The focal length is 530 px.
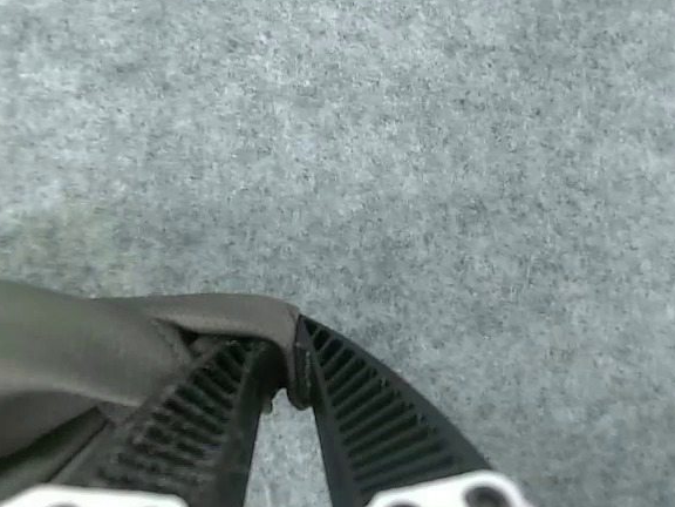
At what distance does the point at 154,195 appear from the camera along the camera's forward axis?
157mm

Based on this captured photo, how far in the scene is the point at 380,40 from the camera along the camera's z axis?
170 mm

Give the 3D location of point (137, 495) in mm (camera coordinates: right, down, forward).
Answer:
(-29, 35, 77)

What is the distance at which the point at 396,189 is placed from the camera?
0.543 feet

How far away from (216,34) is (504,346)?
0.428ft

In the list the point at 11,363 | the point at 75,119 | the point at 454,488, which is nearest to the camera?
the point at 454,488

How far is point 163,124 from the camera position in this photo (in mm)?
160

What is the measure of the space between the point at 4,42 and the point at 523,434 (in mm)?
196

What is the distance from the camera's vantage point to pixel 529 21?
177 mm

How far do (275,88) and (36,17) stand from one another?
75 mm

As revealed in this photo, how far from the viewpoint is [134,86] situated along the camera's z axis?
0.160 meters

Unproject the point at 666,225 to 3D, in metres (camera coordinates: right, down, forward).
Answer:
(0.107, -0.009, 0.176)

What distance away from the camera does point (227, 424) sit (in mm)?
99

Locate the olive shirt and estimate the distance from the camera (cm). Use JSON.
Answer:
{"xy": [101, 337], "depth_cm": 12.9}

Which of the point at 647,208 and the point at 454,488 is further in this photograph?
the point at 647,208

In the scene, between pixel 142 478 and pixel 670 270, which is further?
pixel 670 270

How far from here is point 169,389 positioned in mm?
102

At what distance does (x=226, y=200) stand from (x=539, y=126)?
0.102 m
